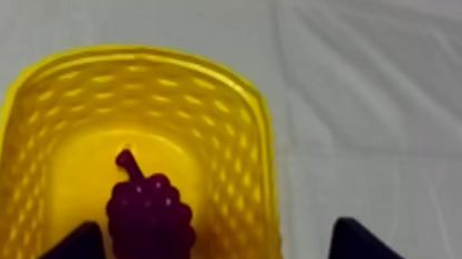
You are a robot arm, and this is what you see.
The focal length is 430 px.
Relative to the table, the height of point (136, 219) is 1.3in.
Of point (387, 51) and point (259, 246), point (259, 246) is higher.
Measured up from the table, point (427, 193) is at 0.0in.
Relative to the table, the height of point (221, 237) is 1.1in.
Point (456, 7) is 0.8in above the table.
